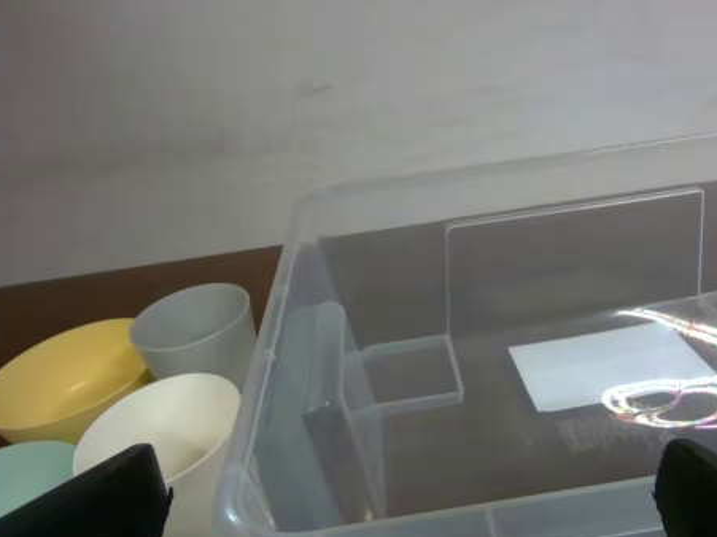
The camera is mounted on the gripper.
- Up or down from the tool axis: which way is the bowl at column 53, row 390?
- You'd move down.
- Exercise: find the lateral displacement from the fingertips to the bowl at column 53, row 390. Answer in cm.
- 27.7 cm left, approximately.
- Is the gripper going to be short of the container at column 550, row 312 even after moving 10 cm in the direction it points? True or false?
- true
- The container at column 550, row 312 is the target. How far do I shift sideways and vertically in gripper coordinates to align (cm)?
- Shift 10.4 cm right and 12.3 cm down.
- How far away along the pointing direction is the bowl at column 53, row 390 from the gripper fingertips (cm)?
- 24.3 cm along the approach axis.
